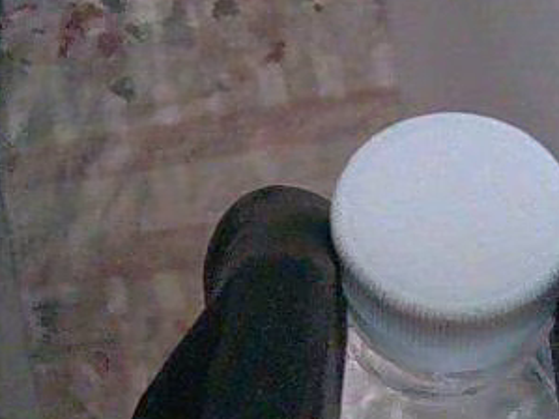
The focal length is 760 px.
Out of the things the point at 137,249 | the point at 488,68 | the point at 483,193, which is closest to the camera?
the point at 483,193

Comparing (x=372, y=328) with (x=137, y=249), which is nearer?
(x=372, y=328)

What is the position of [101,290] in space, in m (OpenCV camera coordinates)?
(-0.169, 0.078, 0.771)

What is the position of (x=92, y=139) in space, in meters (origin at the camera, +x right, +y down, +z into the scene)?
(-0.174, -0.067, 0.754)

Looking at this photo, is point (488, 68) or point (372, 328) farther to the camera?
point (488, 68)

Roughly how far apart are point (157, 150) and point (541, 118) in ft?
1.16

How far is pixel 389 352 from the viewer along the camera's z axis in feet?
0.30

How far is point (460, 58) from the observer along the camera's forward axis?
0.63 m

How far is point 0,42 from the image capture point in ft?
2.52

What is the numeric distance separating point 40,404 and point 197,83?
364 mm

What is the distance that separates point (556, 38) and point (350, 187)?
1.910 feet

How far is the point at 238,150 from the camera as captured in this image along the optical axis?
70.9 centimetres

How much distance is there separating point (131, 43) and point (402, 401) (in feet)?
2.17

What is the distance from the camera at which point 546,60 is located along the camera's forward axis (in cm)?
60.9

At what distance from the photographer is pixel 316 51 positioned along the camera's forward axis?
674 millimetres

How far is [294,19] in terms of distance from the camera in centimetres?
67.7

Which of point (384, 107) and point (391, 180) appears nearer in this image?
point (391, 180)

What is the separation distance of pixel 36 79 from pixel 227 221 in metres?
0.72

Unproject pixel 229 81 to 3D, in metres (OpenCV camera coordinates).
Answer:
(-0.044, -0.117, 0.704)

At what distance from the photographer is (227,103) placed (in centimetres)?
70.7

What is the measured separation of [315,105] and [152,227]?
7.77 inches

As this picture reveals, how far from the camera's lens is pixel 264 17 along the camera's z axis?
26.99 inches

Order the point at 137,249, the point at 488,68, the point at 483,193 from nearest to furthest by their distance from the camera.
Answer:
the point at 483,193 → the point at 488,68 → the point at 137,249
